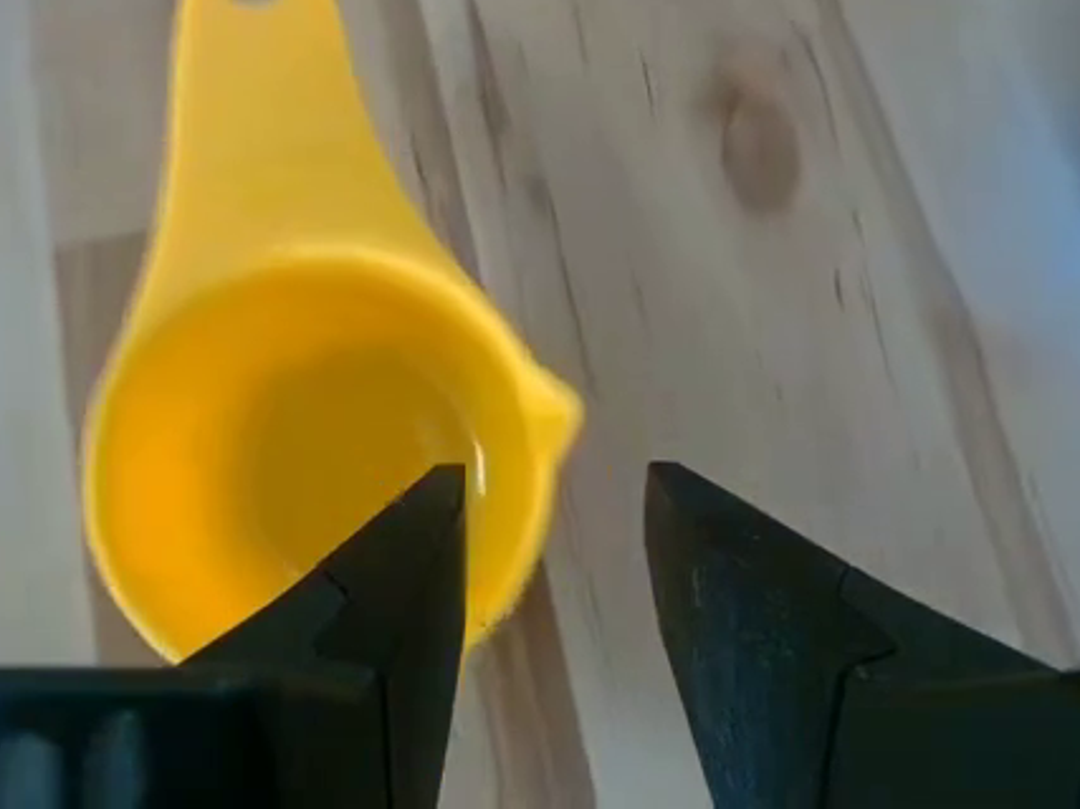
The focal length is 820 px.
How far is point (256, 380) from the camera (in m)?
0.14
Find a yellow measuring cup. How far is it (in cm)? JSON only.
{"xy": [284, 456], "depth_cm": 15.1}
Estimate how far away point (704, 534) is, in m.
0.08
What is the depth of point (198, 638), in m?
0.12
